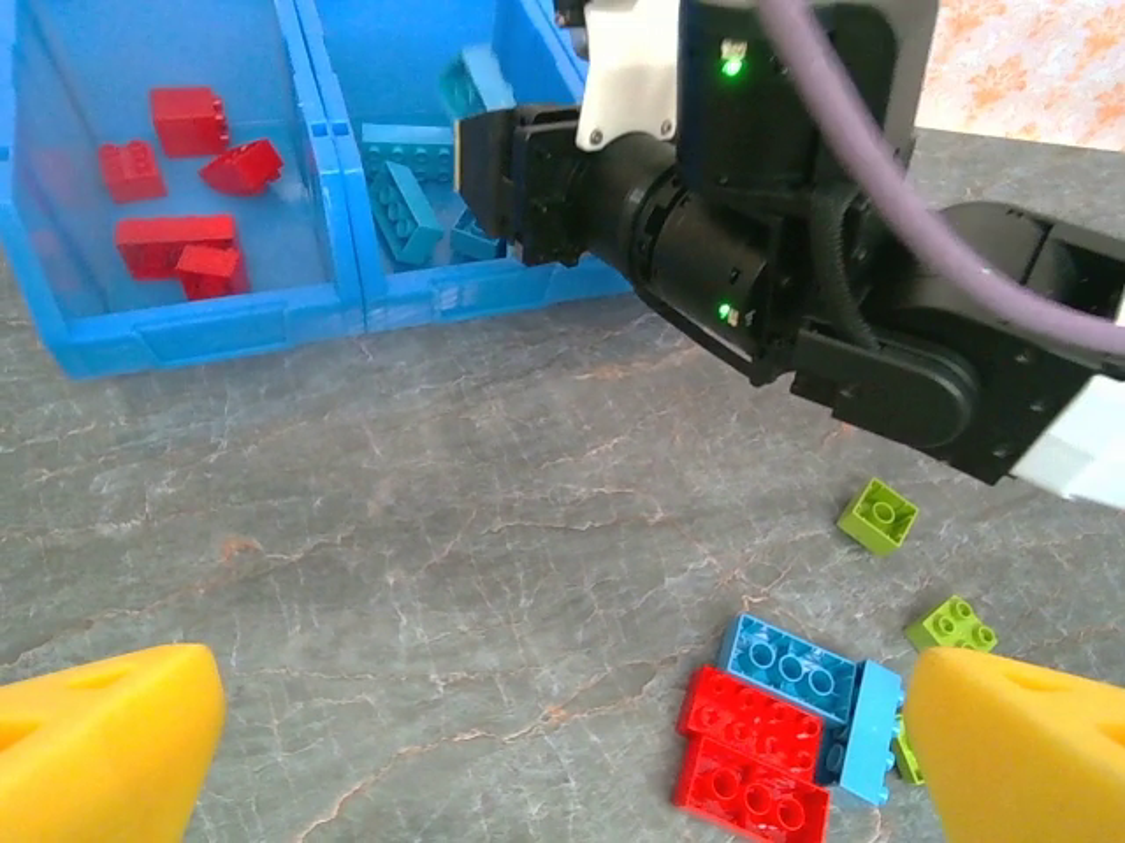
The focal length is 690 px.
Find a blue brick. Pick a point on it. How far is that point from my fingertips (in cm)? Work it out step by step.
Where the fingertips would meet: pixel (562, 678), depth ≈ 9.4 cm
Blue brick: pixel (767, 657), depth ≈ 34.7 cm
Forward = object depth − fingertip depth = 34.7 − 9.4 = 25.3 cm
Right of the fingertips ≈ 10.6 cm
Down from the fingertips ≈ 8.4 cm
Distance = √(forward² + right² + down²) = √(25.3² + 10.6² + 8.4²) = 28.7 cm
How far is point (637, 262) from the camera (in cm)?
27.4
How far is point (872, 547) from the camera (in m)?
0.403
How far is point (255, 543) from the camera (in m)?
0.353
